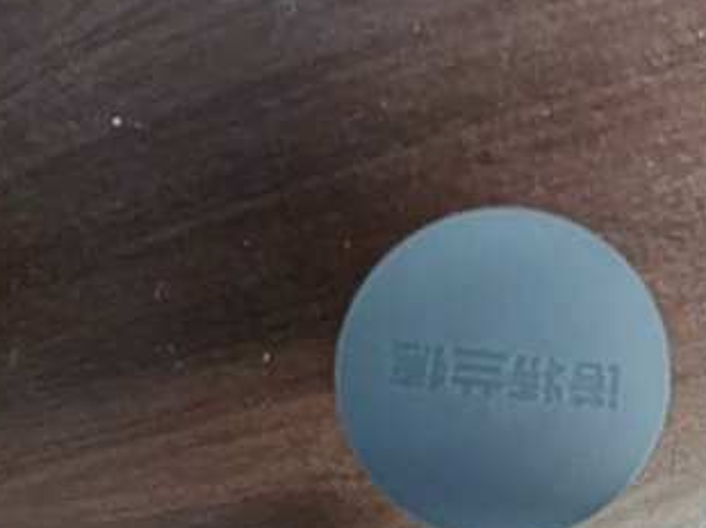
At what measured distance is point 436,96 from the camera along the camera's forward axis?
228 mm

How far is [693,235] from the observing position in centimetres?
21.3

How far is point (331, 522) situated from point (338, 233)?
0.086 metres

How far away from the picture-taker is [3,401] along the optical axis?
235mm

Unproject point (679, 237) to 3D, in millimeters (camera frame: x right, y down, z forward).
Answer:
(97, -8, 214)

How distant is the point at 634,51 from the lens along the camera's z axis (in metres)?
0.222

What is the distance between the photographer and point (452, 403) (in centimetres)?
11.2

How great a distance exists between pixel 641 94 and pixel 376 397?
15.4cm

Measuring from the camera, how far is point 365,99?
0.755 feet

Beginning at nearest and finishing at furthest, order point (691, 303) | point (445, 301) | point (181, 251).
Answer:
point (445, 301) → point (691, 303) → point (181, 251)

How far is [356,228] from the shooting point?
8.91 inches

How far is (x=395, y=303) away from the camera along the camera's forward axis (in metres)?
0.115

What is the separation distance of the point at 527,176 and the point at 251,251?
0.279ft

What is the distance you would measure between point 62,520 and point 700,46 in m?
0.254

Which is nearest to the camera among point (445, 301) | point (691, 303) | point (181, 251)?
point (445, 301)

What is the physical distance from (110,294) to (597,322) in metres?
0.167

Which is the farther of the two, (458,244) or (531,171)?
(531,171)

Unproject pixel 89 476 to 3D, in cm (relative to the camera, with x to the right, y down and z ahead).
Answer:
(-8.4, 6.7, 22.8)

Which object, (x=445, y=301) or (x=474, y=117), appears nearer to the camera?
(x=445, y=301)

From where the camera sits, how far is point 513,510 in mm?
109

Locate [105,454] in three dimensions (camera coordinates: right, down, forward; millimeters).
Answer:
(-78, 59, 228)

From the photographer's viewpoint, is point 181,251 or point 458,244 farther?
point 181,251

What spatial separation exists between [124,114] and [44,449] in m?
0.111
